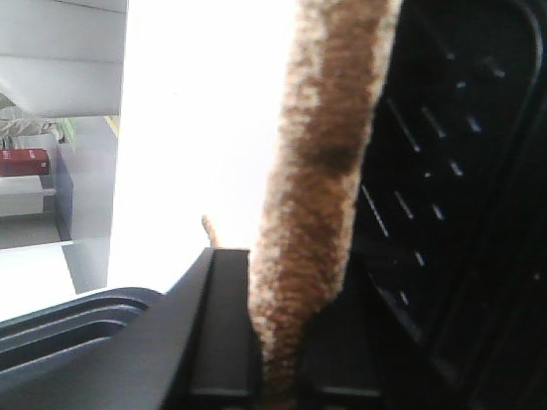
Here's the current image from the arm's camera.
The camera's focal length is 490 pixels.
Question: At what distance from the camera does the spot at pixel x=126, y=367 appear?
A) 7.2 cm B) 10.5 cm C) 15.4 cm
Answer: A

Question: Of the spot at pixel x=459, y=408 and the spot at pixel x=413, y=171, which has the smaller depth?
A) the spot at pixel x=459, y=408 B) the spot at pixel x=413, y=171
Answer: A

Question: In three-dimensional space, how far apart are the spot at pixel x=459, y=408 and the spot at pixel x=398, y=239?
A) 2.7 cm B) 6.2 cm C) 4.0 cm
Answer: B

Question: Need depth of the spot at pixel x=401, y=375 from the camera.
A) 2.3 cm B) 13.8 cm C) 7.6 cm D) 4.2 cm
Answer: C

Question: camera to the spot at pixel x=135, y=19 distance pls
A) 362.6 cm B) 184.7 cm C) 94.0 cm D) 47.9 cm
Answer: D

Question: Estimate how far the spot at pixel x=413, y=171 lies from the spot at pixel x=135, y=19 in the physical scene.
A) 43.4 cm B) 94.4 cm C) 19.9 cm
Answer: A

Question: Camera-to-spot at pixel x=398, y=239 range?
A) 7.4 cm B) 2.4 cm C) 12.9 cm D) 4.2 cm
Answer: C

